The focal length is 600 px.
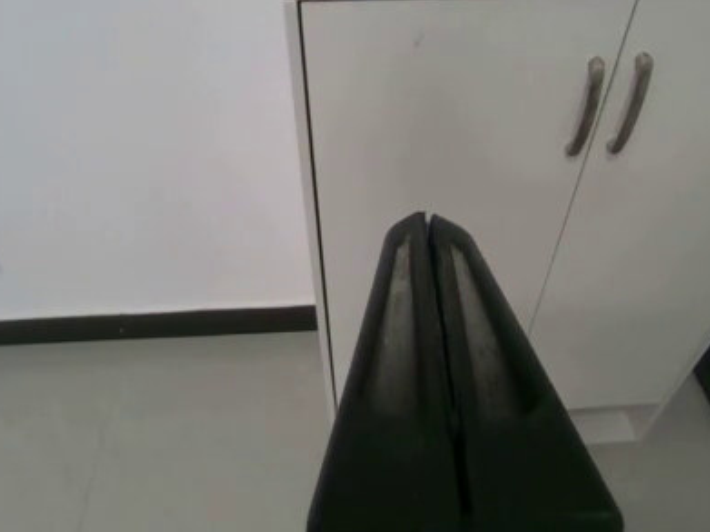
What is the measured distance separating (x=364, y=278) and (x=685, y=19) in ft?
1.231

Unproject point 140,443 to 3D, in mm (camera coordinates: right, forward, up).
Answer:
(-368, 1042, -306)

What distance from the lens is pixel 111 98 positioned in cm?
80.7

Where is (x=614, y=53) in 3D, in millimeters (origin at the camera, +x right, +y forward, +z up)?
(208, 467, 170)

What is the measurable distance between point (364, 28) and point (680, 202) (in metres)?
0.381

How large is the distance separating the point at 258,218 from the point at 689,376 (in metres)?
0.847

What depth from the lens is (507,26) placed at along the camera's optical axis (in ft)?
1.451

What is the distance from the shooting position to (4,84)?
2.583ft

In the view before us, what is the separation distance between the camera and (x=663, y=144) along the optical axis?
1.769 ft

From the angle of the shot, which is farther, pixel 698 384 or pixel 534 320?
pixel 698 384

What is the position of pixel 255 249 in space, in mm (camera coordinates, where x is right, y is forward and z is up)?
(-169, 1019, 28)

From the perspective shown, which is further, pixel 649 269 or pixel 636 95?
pixel 649 269

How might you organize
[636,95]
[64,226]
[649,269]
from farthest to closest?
[64,226] > [649,269] > [636,95]

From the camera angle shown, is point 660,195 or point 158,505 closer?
point 660,195

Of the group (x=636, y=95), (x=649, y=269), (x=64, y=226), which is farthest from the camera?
(x=64, y=226)

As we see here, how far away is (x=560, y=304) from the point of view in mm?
713

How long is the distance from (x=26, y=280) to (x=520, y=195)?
2.885 feet

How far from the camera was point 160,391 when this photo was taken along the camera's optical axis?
1105 mm

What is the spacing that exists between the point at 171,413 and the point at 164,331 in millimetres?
163

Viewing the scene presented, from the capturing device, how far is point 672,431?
1049 millimetres

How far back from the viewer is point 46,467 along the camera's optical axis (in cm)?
102.3

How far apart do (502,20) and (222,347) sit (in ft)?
2.863

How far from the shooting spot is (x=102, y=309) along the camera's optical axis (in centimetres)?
111.9
